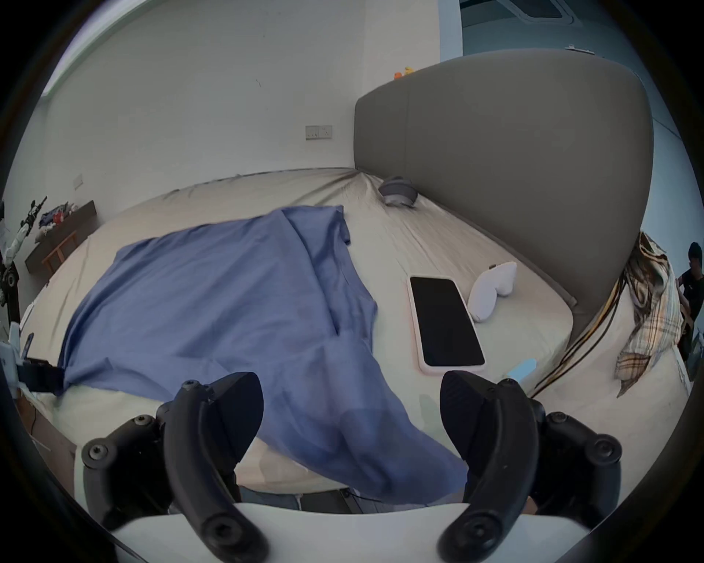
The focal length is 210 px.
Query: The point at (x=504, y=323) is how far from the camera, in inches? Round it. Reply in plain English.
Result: The distance from the camera to the point at (x=504, y=323) is 9 in.
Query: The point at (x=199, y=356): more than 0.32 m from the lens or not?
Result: No.
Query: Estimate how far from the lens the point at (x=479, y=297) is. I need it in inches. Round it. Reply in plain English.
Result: The point at (x=479, y=297) is at a depth of 10 in.
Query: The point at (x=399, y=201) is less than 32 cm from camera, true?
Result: No.
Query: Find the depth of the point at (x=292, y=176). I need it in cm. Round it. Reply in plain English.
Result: The depth of the point at (x=292, y=176) is 100 cm.
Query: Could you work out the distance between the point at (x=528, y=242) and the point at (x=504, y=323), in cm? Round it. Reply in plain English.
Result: The point at (x=504, y=323) lies at a distance from the point at (x=528, y=242) of about 24 cm.
